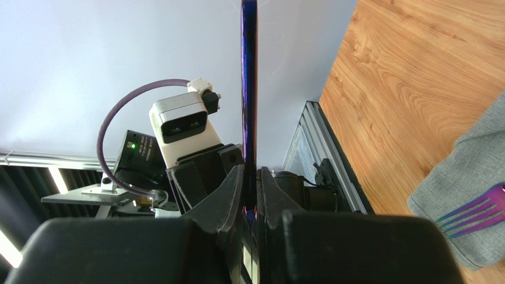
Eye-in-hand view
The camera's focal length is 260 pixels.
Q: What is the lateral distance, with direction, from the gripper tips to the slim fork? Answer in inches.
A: Close to 8 in to the right.
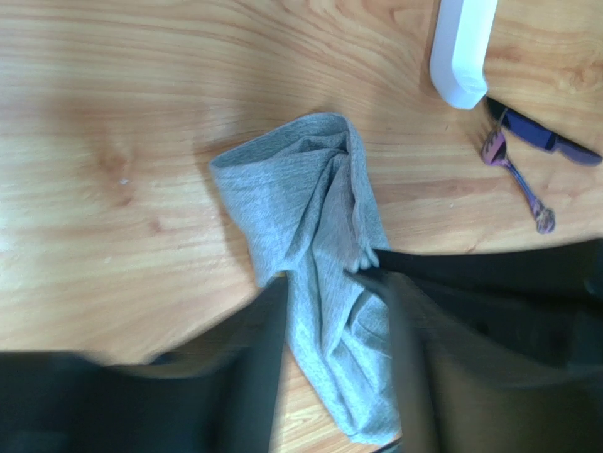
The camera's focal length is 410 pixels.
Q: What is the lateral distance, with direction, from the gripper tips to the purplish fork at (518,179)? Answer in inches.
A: Close to 6 in to the right.
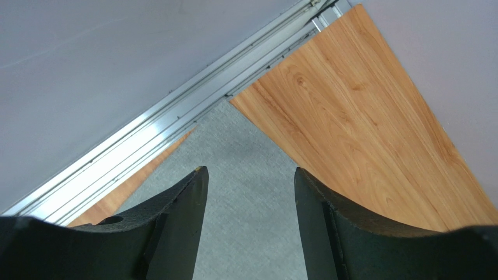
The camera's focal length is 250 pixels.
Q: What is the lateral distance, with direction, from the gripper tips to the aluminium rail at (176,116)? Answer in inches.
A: Close to 4 in to the left.
